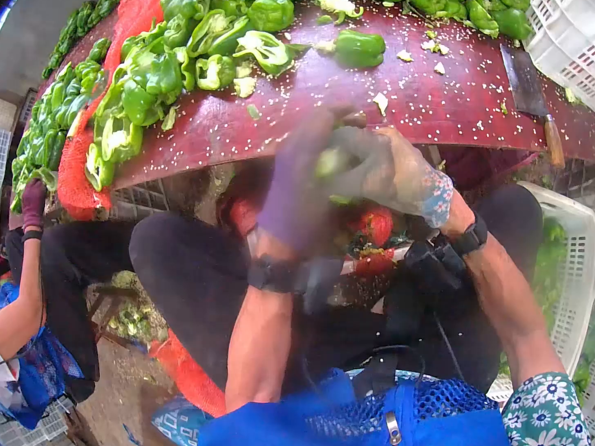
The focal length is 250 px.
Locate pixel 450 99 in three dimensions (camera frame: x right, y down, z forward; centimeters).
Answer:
(23.0, -19.5, 30.0)

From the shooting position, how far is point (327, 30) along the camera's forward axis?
13.72 inches

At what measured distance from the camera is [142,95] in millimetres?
320

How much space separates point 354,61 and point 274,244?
0.993 ft

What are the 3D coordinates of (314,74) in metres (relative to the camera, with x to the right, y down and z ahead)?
(0.022, -0.233, 0.344)

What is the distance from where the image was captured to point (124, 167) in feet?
1.317

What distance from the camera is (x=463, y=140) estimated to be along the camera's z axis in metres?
0.293

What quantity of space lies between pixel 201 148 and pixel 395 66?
333mm

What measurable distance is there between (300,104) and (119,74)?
0.435m

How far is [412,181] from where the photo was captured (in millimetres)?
200

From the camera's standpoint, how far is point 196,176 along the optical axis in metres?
0.734

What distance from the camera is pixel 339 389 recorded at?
264 millimetres

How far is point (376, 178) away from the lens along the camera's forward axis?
209 millimetres

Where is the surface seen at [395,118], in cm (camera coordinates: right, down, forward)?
(13.6, -15.0, 31.4)

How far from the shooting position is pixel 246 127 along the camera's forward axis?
1.177 feet

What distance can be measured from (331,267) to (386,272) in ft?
0.443
